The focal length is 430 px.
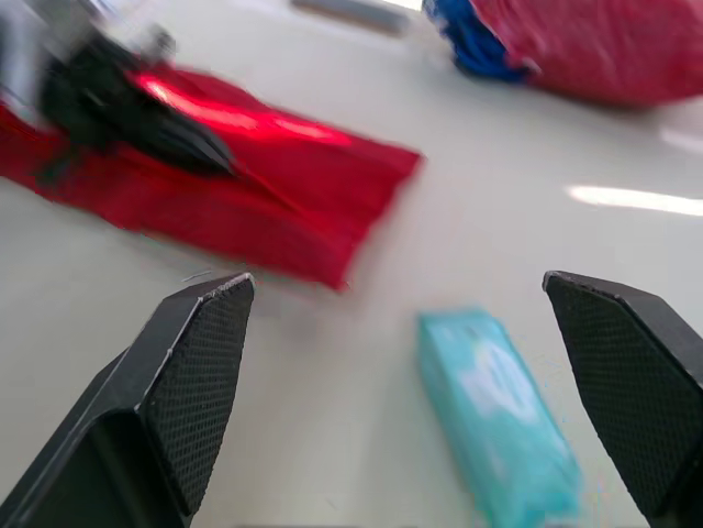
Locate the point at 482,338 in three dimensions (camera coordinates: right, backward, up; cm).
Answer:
(5.7, -19.2, -3.3)

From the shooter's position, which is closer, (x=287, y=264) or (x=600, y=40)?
(x=287, y=264)

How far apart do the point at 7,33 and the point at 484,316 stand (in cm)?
27.4

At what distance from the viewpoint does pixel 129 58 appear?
25.2 centimetres

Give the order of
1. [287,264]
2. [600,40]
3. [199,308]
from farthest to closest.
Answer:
[600,40]
[287,264]
[199,308]

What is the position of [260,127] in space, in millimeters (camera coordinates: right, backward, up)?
(-71, -321, 103)

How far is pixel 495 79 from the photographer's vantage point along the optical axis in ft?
1.553

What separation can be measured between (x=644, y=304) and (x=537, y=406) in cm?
11.7

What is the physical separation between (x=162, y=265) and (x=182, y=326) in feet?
0.571

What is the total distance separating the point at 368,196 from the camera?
0.284 m

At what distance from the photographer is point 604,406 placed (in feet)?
0.257

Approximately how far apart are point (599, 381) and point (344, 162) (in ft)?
0.819

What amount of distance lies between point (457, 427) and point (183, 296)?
13.2cm

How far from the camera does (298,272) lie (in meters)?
0.226

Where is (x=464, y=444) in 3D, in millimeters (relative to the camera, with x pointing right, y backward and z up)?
(43, -167, -71)

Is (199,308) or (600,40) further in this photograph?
(600,40)

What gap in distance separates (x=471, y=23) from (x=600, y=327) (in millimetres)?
446

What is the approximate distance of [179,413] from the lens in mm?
63

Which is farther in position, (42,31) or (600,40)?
(600,40)

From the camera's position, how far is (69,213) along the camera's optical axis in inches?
9.40

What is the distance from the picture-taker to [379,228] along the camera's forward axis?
10.64 inches

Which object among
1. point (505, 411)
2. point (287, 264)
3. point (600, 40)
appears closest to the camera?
point (505, 411)

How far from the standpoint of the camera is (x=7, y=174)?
0.814 ft
